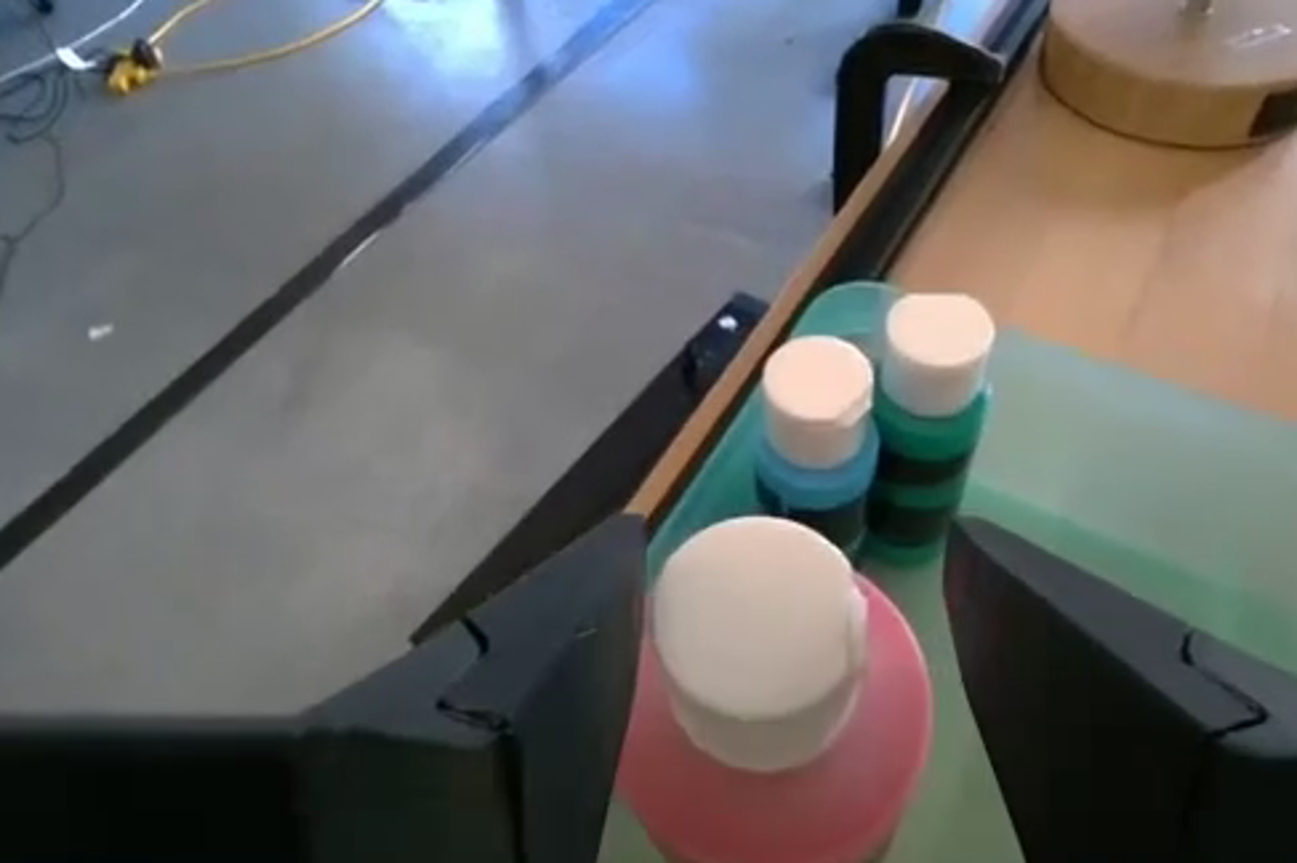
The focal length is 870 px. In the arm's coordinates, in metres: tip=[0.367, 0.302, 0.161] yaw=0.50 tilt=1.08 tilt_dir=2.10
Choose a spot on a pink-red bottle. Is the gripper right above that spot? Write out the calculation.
Pink-red bottle: pixel (771, 712)
Where the gripper would land: (793, 555)
Offset right in the picture ≈ -0.003 m
Offset up in the picture ≈ -0.019 m
Picture right, in the arm's axes = (cos(yaw), sin(yaw)) = (cos(0.50), sin(0.50)) = (0.878, 0.479)
Picture up, in the arm's axes = (-sin(yaw), cos(yaw)) = (-0.479, 0.878)
Move = offset right · picture right + offset up · picture up = -0.003 · (0.878, 0.479) + (-0.019) · (-0.479, 0.878) = (0.006, -0.018) m
New position = tip + move = (0.367, 0.302) + (0.006, -0.018) = (0.373, 0.284) m
Length of the move = √(0.006² + (-0.018)²) = 0.019 m
Lined up (within 0.02 m)? 0.019 < 0.02, so yes
